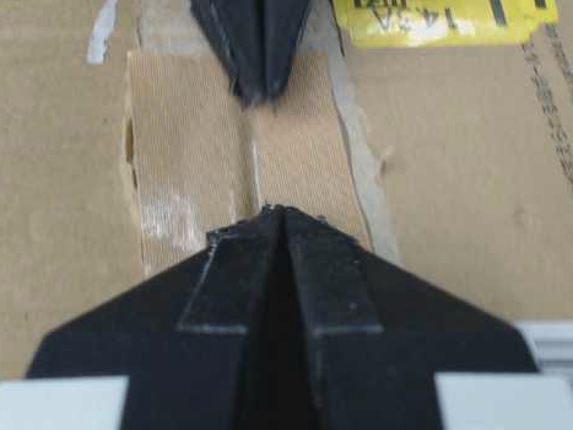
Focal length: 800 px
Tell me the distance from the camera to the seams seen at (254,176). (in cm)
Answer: 17.7 centimeters
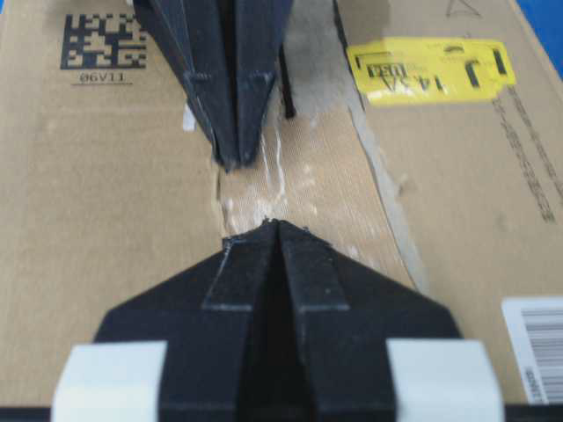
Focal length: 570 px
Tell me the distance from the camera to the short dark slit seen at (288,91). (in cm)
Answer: 19.9 centimeters
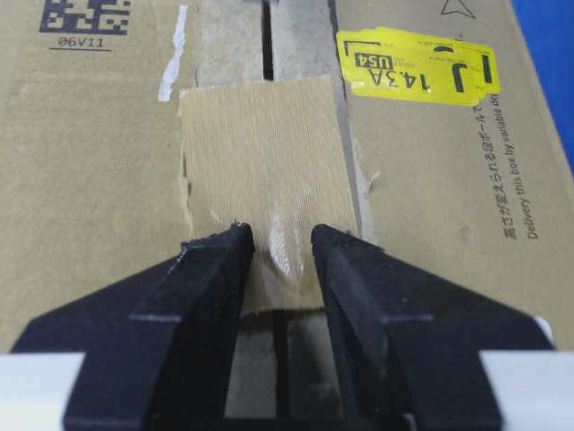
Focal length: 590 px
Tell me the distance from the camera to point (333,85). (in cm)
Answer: 20.5 centimeters
